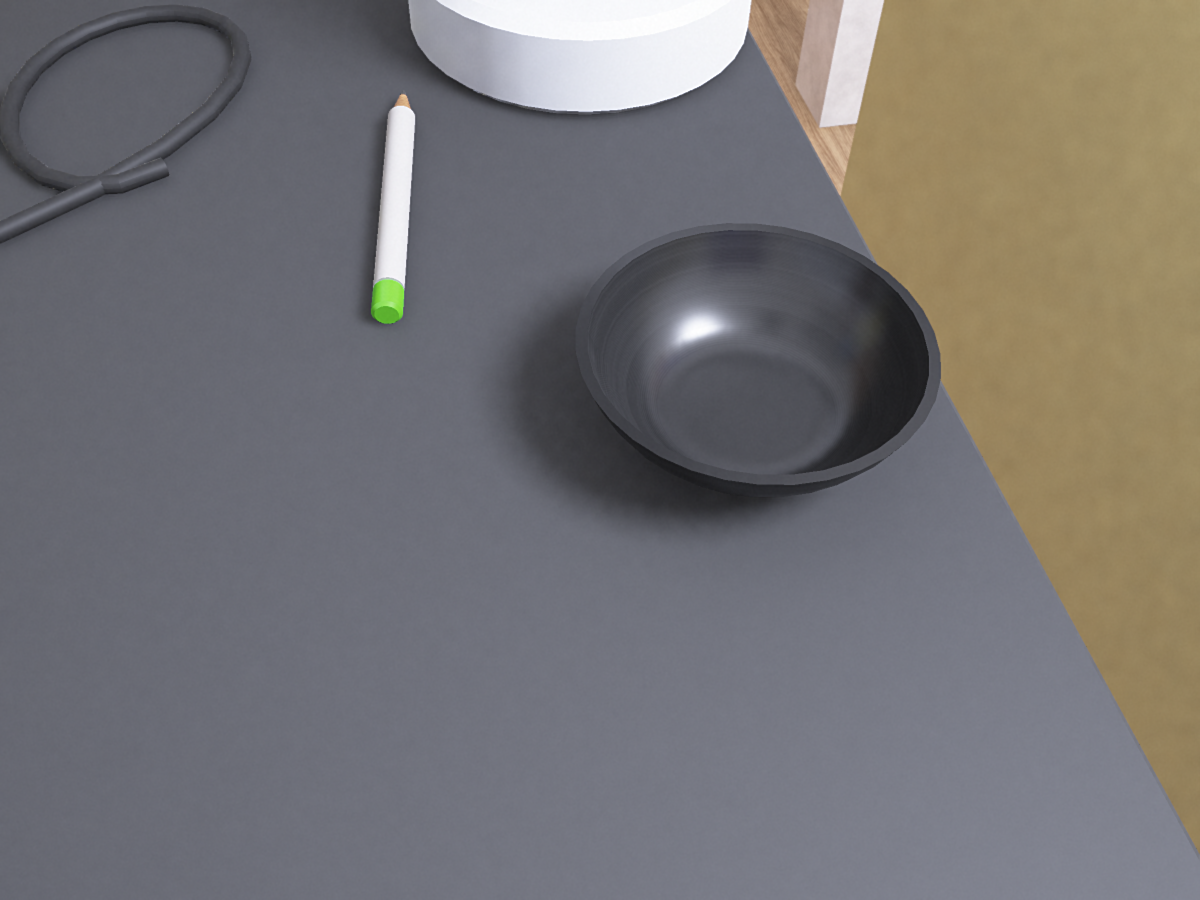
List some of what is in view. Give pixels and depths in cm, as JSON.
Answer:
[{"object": "pen", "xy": [394, 215], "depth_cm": 37.2}]

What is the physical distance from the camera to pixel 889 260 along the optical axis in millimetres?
918

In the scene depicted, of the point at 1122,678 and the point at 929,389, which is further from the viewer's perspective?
the point at 1122,678

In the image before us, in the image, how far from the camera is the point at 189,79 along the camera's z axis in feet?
1.409

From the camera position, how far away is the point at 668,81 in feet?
1.369

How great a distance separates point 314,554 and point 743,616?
0.349ft

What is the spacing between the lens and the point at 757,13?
2138 millimetres

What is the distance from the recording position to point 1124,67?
1.997ft

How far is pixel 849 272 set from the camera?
0.336m

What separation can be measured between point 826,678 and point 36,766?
17.6cm

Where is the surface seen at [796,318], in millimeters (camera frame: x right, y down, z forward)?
(55, -37, 346)

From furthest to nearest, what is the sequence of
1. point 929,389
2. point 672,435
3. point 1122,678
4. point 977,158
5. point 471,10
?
point 977,158, point 1122,678, point 471,10, point 672,435, point 929,389

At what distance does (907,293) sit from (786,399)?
4.2cm

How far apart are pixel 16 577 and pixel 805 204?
10.01 inches

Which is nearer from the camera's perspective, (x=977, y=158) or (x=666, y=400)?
(x=666, y=400)

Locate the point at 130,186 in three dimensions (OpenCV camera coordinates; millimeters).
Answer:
(-148, -83, 387)

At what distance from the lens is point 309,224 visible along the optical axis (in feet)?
1.253

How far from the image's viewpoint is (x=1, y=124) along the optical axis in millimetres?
401
